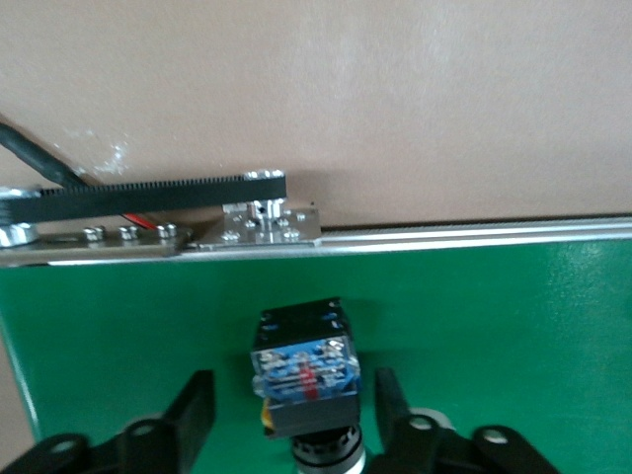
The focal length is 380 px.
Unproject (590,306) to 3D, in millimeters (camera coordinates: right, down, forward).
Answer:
(115, 28, 161)

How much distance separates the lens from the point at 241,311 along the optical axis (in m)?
0.154

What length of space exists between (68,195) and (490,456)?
0.166 metres

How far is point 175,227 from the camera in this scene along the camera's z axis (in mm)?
156

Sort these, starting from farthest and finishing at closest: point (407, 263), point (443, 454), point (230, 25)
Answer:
1. point (230, 25)
2. point (407, 263)
3. point (443, 454)

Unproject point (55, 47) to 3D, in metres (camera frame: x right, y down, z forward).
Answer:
(-0.128, -0.094, 0.184)

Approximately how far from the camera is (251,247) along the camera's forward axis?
0.150m

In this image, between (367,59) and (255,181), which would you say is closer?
(255,181)

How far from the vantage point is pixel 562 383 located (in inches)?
6.69

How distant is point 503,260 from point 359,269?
5.8 centimetres

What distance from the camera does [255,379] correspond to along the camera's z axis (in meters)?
0.134

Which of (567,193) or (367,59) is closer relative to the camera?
(367,59)

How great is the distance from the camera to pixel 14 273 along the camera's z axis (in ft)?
0.478

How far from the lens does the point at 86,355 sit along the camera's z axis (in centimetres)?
15.8

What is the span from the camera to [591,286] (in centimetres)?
15.8

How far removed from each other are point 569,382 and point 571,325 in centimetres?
2.9

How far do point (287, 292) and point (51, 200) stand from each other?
0.097 m
